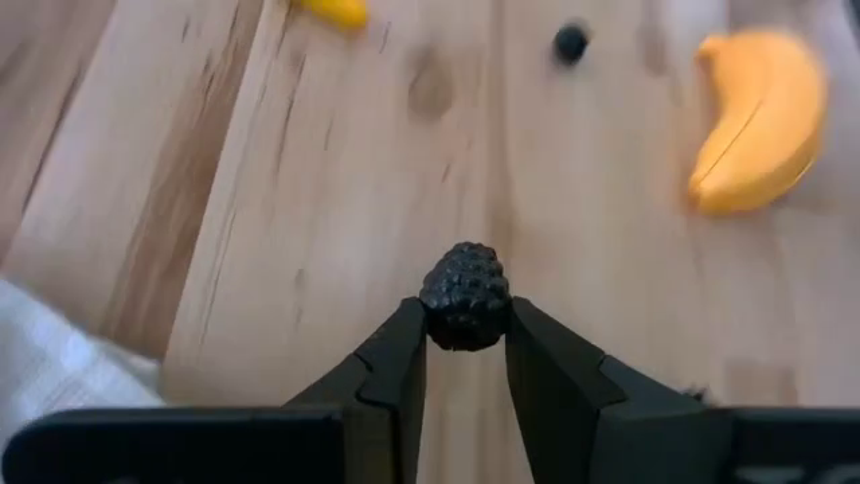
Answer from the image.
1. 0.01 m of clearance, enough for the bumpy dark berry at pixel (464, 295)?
no
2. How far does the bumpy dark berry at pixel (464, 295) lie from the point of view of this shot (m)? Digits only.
0.102
